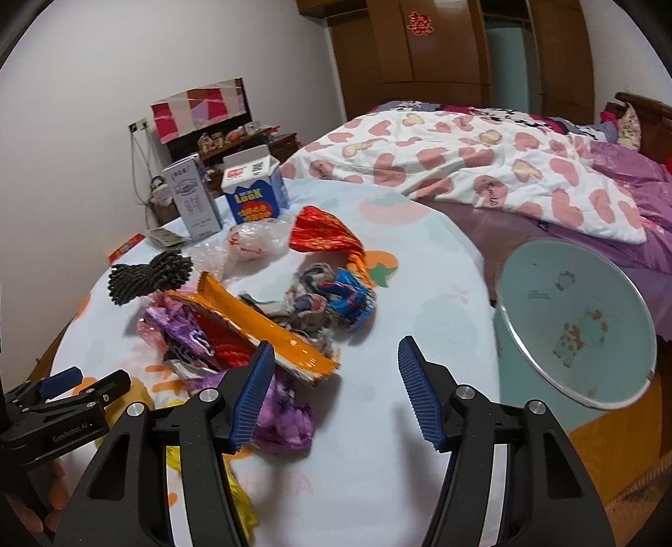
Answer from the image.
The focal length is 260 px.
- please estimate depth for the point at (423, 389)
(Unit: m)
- 0.077 metres.
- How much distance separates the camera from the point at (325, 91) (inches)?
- Roughly 125.4 inches.
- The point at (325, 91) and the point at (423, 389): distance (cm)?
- About 412.2 centimetres, straight-line.
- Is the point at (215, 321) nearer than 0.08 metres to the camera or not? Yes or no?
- No.
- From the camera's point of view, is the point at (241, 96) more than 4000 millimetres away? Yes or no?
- No.
